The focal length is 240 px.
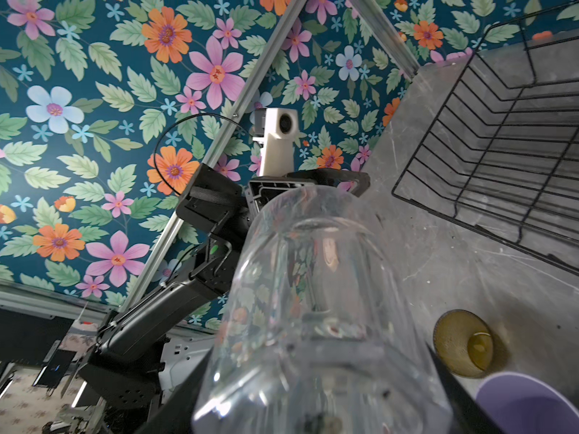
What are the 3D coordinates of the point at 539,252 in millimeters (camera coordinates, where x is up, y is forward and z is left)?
(-44, 280, -324)

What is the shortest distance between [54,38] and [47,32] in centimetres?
1.1

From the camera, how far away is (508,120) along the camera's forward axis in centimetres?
40.9

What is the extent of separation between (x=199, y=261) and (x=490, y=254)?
1.495ft

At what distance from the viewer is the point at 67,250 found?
658 millimetres

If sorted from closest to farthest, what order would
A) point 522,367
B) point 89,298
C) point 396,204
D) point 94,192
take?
1. point 522,367
2. point 396,204
3. point 94,192
4. point 89,298

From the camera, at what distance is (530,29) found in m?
0.428

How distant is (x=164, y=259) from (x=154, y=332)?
0.373 m

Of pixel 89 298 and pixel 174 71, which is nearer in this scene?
pixel 174 71

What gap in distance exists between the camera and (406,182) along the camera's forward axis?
1.859 ft

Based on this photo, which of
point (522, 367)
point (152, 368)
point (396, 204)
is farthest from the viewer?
point (396, 204)

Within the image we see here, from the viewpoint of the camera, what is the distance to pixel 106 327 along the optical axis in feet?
1.297

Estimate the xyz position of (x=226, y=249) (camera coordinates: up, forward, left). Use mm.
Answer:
(-42, 355, 85)

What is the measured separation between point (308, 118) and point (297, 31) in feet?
0.681

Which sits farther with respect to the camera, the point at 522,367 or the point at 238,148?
the point at 238,148

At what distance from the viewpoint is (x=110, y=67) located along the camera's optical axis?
1.879 ft

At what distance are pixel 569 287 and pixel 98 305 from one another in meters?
0.968

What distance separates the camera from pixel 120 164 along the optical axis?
632mm

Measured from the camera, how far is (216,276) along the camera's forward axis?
36.0 cm

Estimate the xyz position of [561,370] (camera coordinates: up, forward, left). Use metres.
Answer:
(-0.172, 0.255, -0.322)

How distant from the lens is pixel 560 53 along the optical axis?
0.373 metres

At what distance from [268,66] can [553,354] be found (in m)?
0.730

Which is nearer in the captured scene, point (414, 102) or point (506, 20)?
point (506, 20)
